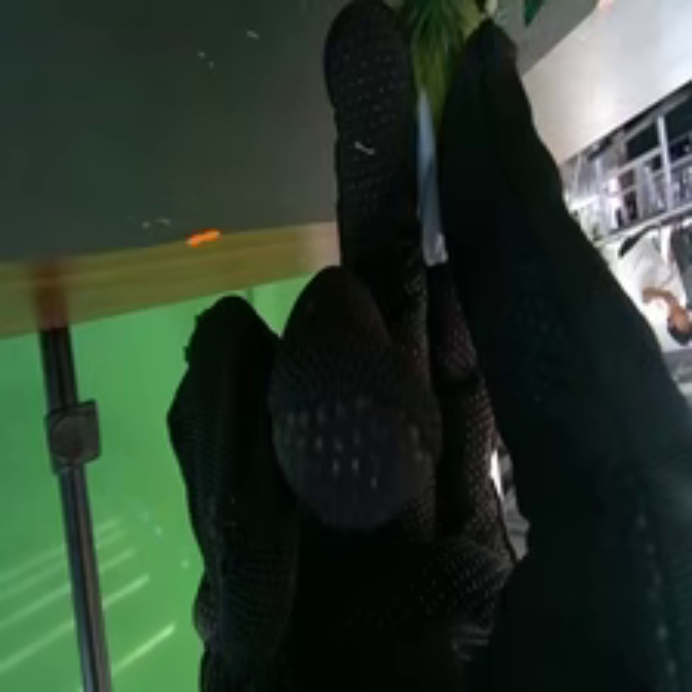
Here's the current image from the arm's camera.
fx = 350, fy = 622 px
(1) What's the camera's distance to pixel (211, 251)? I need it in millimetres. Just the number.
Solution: 270
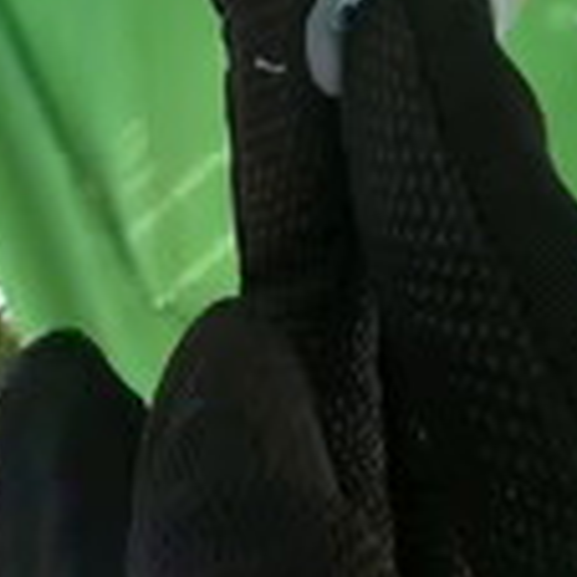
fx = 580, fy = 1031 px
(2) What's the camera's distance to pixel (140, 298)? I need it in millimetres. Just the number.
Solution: 1343
